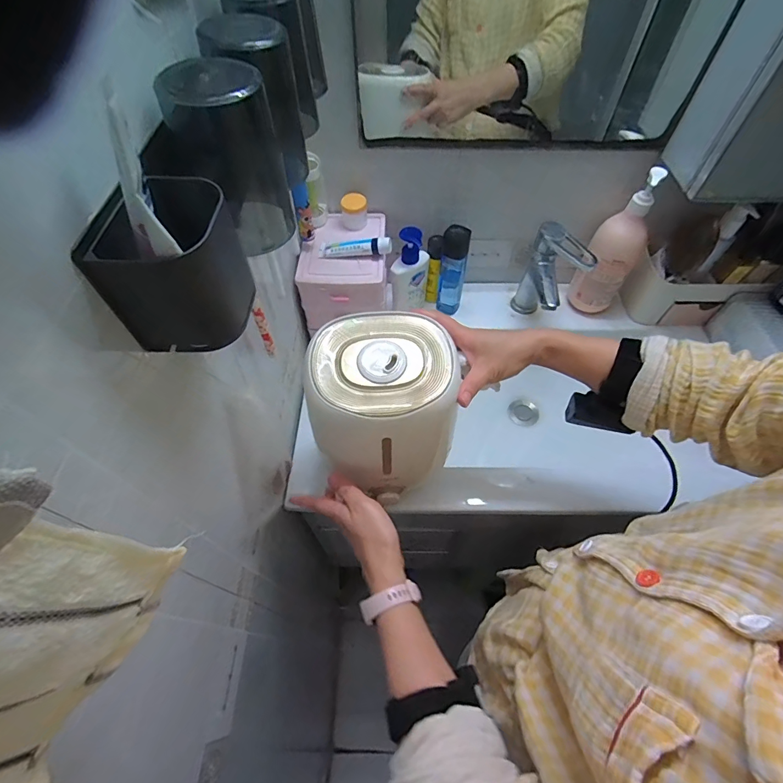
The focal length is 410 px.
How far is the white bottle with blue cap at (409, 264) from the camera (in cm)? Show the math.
Edge pixels: (414, 226), (402, 311)
Physical size ≈ 14.9 cm
Size in the image = sqrt((414 - 402)^2 + (311 - 226)^2) = 86 px
Distance = focal length * physical size / size in the image = 410 * 14.9 / 86 = 71.0 cm
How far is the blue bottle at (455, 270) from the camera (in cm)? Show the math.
Edge pixels: (458, 225), (445, 314)
Physical size ≈ 15.9 cm
Size in the image = sqrt((458 - 445)^2 + (314 - 225)^2) = 90 px
Distance = focal length * physical size / size in the image = 410 * 15.9 / 90 = 72.4 cm
